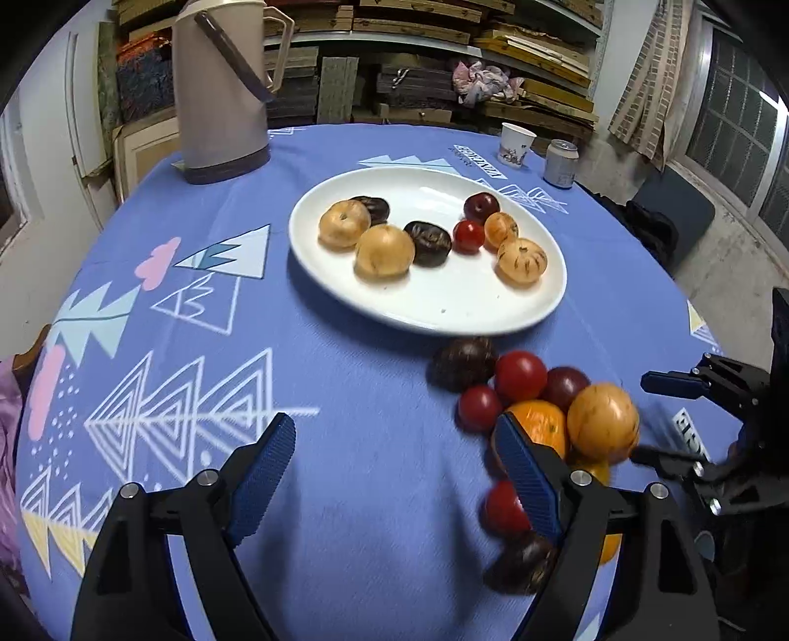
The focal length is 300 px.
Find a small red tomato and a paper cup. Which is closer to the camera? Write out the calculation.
Small red tomato: pixel (478, 406), depth ≈ 16.5 cm
Paper cup: pixel (516, 141), depth ≈ 46.6 cm
Depths: 16.5 < 46.6
Closer: small red tomato
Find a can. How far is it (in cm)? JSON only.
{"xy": [562, 154], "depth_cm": 42.9}
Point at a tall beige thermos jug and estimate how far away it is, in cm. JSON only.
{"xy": [212, 145], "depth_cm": 32.5}
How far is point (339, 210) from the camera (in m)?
0.243
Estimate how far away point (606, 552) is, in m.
0.101
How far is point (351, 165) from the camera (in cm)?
40.9
